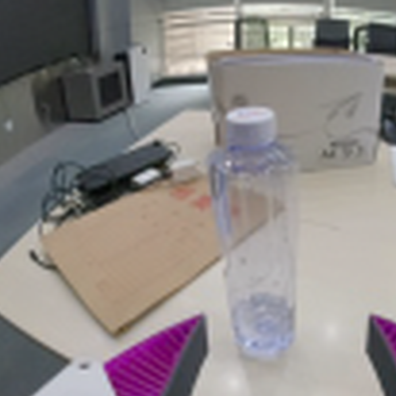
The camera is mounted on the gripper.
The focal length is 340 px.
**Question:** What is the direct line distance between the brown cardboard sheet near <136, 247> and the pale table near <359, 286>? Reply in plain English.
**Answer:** It comes to 31.1 cm.

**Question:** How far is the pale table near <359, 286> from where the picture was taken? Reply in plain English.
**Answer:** Its depth is about 36.4 cm.

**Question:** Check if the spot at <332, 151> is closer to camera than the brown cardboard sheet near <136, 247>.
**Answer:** No.

